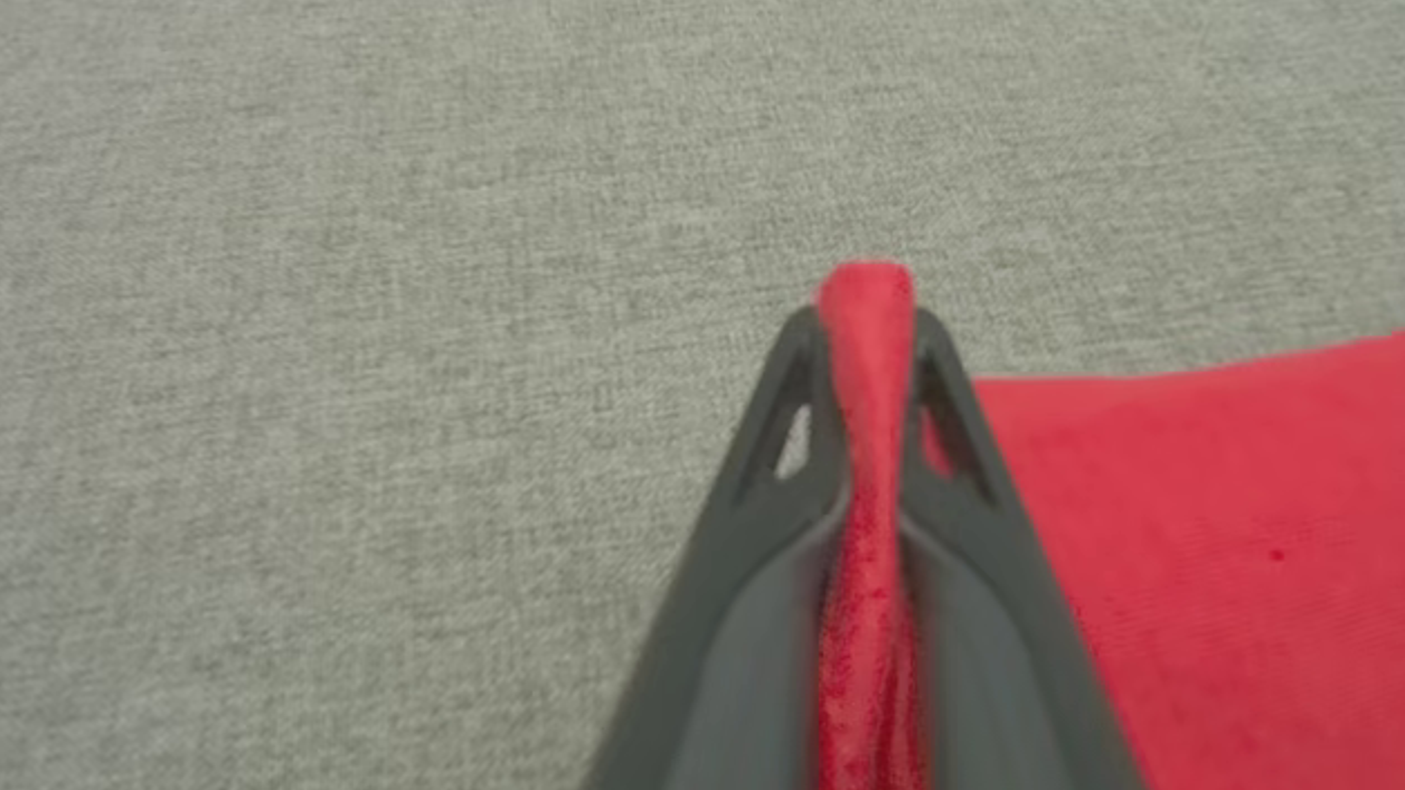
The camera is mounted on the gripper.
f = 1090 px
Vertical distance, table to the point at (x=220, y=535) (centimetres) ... 0.0
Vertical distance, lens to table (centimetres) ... 12.0
